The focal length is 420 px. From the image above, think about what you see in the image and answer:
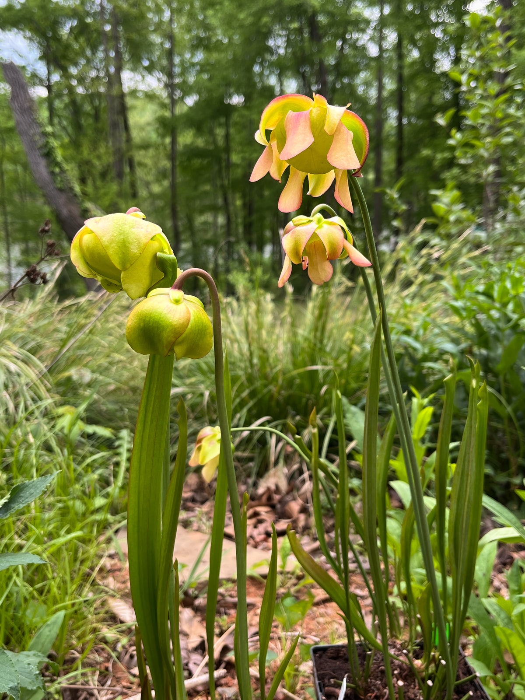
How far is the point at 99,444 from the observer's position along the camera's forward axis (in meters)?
2.04

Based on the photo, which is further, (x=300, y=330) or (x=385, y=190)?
(x=385, y=190)

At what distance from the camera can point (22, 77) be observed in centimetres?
496

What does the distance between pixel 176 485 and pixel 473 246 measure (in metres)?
4.01

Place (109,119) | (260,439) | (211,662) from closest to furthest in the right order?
(211,662) < (260,439) < (109,119)

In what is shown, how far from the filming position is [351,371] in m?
2.08

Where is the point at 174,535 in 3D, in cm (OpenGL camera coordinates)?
(-9, -19, -44)

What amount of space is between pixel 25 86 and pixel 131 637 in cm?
612

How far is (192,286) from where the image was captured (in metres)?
8.22

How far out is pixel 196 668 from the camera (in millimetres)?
999

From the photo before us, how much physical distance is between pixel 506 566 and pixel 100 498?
4.58 ft

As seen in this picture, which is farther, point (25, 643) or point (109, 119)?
point (109, 119)

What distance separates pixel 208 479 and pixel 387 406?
4.57ft

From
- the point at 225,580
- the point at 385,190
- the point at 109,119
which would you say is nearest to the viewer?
the point at 225,580

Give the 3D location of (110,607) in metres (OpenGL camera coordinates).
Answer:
(-0.40, -0.68, -1.10)

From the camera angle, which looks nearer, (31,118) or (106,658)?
(106,658)

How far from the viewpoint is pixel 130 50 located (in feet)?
32.0

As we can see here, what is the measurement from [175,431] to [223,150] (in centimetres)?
956

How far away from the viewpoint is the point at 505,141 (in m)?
2.60

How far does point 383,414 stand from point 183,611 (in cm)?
132

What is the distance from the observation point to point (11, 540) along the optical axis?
108 centimetres

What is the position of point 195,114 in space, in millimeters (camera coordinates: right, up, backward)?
(-1506, 5284, -9398)

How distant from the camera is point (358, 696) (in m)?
0.73
